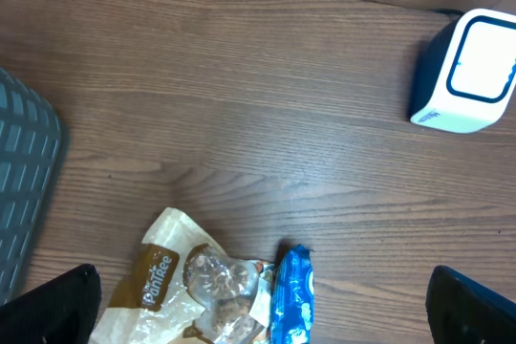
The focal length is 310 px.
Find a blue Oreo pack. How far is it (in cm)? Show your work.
Location: (292, 294)
Edges: (273, 294), (313, 295)
Apparent size = sqrt((313 - 273)^2 + (295 - 294)^2) = 40 px
Actual size: about 4.5 cm
Depth = focal length * actual size / apparent size = 310 * 4.5 / 40 = 34.9 cm
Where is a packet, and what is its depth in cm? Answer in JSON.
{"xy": [191, 299], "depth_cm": 34.9}
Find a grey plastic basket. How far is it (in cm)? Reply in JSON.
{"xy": [8, 128], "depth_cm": 26.7}
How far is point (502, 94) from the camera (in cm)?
34.6
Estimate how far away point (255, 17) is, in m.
0.411
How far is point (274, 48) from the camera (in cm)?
41.0
